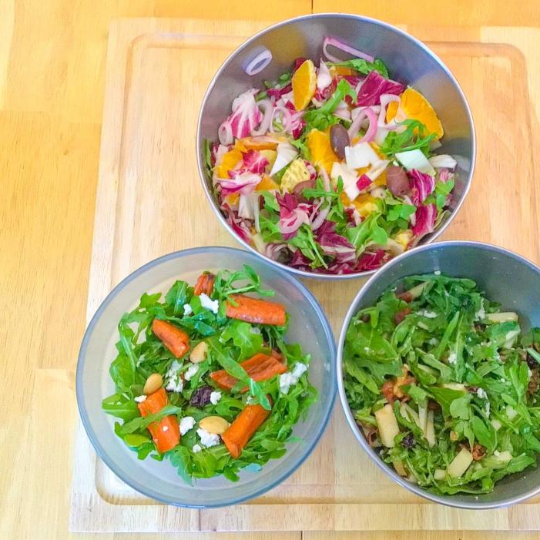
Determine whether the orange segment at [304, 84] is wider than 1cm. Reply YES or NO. YES.
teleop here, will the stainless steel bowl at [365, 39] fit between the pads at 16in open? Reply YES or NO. YES.
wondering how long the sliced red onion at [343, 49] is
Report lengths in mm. 45
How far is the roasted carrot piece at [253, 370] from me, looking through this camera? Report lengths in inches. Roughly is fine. 27
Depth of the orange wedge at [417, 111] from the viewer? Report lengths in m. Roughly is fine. 0.76
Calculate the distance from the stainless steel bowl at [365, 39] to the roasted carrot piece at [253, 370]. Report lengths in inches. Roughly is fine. 11
